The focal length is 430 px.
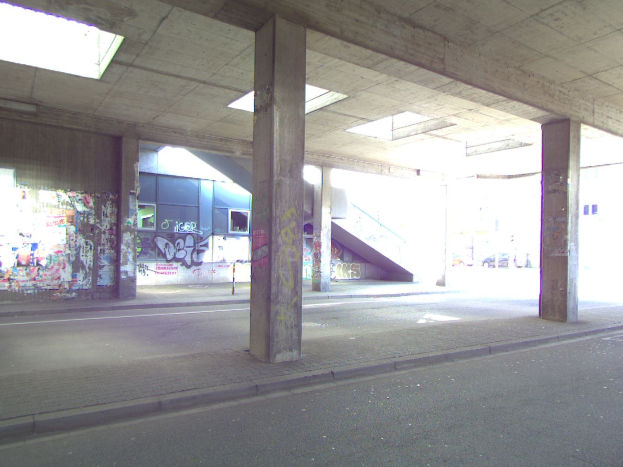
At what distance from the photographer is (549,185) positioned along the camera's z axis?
9678 millimetres

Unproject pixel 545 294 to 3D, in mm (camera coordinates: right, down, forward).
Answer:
(4903, 1255, 9646)

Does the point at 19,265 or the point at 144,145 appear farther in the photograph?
the point at 144,145

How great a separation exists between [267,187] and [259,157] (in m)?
0.40

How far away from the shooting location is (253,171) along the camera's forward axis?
5.45 metres

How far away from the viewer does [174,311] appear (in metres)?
9.85

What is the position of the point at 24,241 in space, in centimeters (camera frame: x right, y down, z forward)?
(-737, 20, 1050)

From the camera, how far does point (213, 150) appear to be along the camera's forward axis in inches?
546

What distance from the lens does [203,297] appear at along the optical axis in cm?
1213

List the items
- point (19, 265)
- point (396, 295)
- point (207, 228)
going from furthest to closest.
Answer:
point (207, 228)
point (396, 295)
point (19, 265)

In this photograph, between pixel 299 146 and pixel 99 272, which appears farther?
pixel 99 272

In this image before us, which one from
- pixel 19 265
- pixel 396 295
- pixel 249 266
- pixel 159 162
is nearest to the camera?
pixel 249 266

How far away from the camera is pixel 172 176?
16419 millimetres

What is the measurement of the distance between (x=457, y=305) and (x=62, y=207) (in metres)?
10.9

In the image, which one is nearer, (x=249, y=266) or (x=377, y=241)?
(x=249, y=266)

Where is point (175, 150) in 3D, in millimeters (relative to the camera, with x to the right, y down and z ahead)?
(-5235, -3092, 16434)

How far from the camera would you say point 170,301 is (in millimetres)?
11506

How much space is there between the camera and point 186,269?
16669 mm

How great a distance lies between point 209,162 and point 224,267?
4.41 m

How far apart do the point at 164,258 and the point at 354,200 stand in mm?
9968

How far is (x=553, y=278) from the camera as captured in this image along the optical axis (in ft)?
31.4

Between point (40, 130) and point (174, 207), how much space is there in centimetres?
609

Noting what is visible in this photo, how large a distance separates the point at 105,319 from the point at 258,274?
493 centimetres
